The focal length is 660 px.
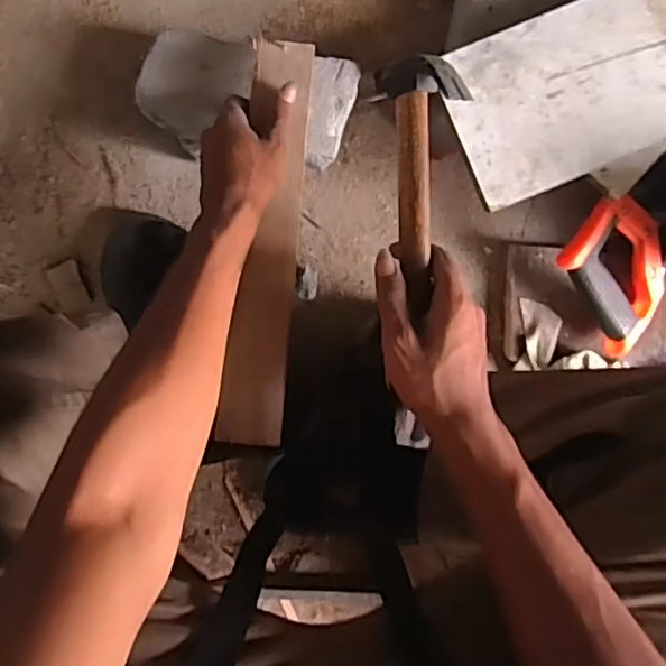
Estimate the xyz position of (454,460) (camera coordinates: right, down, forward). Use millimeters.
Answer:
(74, 74, 467)

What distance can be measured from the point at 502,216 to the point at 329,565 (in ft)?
1.34

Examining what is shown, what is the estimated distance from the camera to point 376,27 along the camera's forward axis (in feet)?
2.11

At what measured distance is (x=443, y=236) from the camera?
0.71 meters

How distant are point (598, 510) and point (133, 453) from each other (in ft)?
1.07

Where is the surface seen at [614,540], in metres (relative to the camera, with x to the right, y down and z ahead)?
(0.182, 0.127, 0.509)

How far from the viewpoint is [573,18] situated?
0.58 meters

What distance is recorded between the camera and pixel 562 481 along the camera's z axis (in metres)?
0.54

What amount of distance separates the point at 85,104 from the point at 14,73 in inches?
3.24

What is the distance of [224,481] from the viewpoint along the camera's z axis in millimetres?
738

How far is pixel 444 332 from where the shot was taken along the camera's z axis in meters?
0.47

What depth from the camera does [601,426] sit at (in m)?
0.54

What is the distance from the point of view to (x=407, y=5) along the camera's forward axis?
64.1 centimetres

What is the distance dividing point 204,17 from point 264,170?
0.23m

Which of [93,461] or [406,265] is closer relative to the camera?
[93,461]

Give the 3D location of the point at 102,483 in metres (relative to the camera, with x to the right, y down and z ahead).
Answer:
(-0.119, 0.072, 0.353)

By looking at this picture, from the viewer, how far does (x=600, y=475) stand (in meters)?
0.53

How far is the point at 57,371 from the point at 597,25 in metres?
0.55

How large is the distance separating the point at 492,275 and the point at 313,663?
0.42 m
